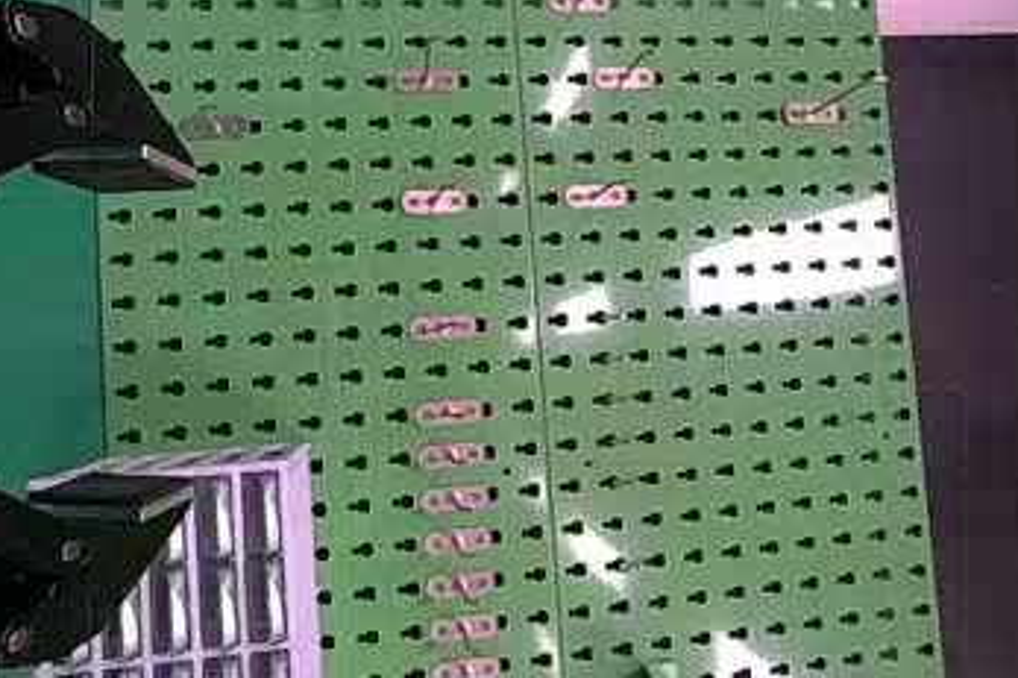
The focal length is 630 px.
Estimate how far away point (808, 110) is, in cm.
81.7
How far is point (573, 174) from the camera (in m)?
0.78
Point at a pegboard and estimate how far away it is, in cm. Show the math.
Pixel: (682, 368)
Opposite edges: (107, 325), (907, 325)
Span in the image = 907 - 107 = 800 px
Physical span ≈ 98.7 cm
Depth = focal length · physical span / span in the image = 630 · 98.7 / 800 = 77.7 cm
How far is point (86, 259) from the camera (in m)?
0.68
